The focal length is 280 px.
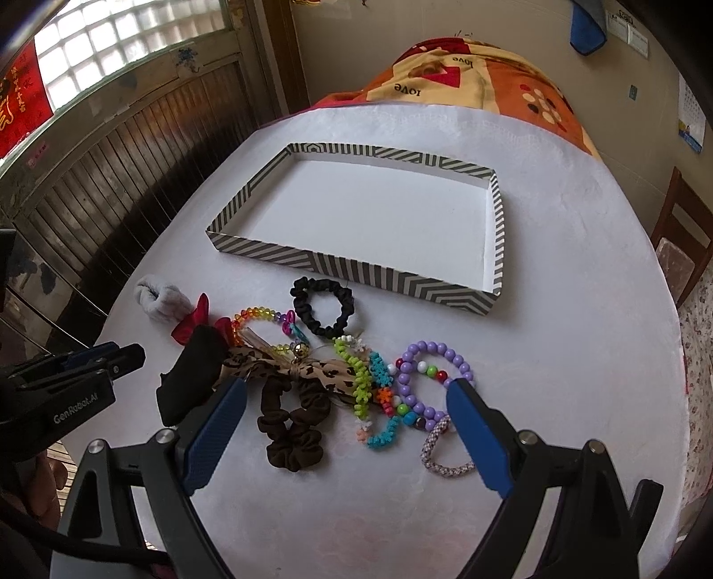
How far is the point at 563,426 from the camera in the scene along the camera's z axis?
0.560 feet

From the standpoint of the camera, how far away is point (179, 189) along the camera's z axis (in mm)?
478

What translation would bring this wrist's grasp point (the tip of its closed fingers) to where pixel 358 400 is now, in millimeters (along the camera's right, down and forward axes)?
(9, 34, 62)

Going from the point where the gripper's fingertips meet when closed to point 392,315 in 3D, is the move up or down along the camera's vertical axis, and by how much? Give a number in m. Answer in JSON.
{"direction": "up", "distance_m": 0.026}

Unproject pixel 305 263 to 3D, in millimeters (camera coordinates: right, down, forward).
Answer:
(-40, -42, 275)

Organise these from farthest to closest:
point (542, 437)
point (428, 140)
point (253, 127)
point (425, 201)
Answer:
point (253, 127), point (428, 140), point (425, 201), point (542, 437)

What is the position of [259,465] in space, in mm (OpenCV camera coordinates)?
(-70, 133, 190)

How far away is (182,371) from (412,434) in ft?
0.63

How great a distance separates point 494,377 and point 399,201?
242 mm

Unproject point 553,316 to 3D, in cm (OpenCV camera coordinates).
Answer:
(22.3, 1.4, 22.8)

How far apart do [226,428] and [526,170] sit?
49.9cm

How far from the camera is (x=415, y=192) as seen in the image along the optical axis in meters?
0.34

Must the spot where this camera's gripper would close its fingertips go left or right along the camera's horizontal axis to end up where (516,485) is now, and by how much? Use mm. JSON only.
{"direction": "right", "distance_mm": 43}

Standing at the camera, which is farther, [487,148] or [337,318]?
[487,148]

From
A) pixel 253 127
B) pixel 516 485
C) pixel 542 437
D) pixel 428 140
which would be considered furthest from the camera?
pixel 253 127

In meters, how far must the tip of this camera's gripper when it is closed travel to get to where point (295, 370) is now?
0.09

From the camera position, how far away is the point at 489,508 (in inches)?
5.87

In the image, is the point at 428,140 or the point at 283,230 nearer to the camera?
the point at 283,230

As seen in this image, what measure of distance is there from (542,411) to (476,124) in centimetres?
44.7

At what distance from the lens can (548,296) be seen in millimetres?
241

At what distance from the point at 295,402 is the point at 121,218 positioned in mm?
468

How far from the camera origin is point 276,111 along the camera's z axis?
675mm

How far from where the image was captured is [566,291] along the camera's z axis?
241 mm

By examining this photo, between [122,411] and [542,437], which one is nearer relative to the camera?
[542,437]

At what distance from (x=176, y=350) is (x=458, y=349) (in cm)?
28.5

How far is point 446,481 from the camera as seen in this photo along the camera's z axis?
16.9 cm

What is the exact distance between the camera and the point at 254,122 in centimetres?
61.6
